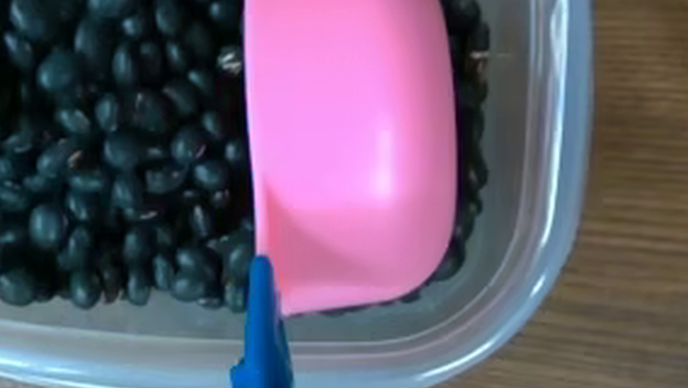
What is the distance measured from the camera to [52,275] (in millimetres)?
181

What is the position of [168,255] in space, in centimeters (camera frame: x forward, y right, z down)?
(19.0, -4.3, 1.5)

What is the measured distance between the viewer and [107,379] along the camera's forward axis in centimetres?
15.5

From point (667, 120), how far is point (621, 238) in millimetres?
34

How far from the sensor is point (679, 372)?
219mm

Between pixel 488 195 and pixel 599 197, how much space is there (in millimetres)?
51

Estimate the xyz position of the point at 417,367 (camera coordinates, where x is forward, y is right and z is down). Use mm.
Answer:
(150, 14, 33)

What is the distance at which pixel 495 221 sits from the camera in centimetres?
17.9

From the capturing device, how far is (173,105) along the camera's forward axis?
0.19 meters

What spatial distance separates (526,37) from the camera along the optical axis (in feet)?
0.53

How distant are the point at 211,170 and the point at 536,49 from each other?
0.260 ft

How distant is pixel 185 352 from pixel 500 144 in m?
0.09

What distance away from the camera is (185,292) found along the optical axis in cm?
18.8

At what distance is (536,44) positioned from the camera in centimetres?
15.9

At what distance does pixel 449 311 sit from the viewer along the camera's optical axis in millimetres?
165

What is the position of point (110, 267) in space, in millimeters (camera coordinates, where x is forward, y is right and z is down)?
(184, -56, 18)
